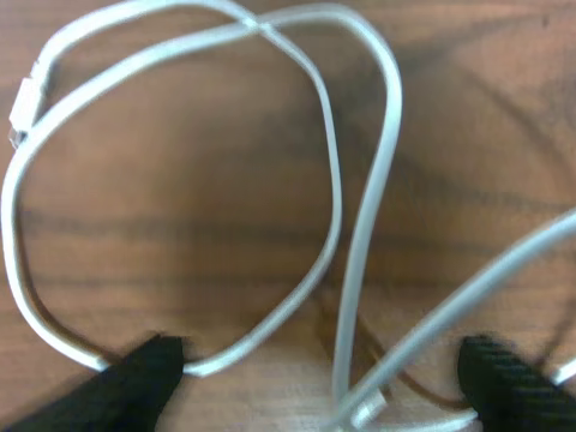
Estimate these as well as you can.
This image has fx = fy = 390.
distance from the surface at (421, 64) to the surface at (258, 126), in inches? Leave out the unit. 2.6
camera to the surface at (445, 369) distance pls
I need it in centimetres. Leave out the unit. 12.8
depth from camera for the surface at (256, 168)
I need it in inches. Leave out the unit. 5.8
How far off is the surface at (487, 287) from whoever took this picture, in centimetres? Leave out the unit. 12.7
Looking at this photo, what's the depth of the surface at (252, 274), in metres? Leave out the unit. 0.142
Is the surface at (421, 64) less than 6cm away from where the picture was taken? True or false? false
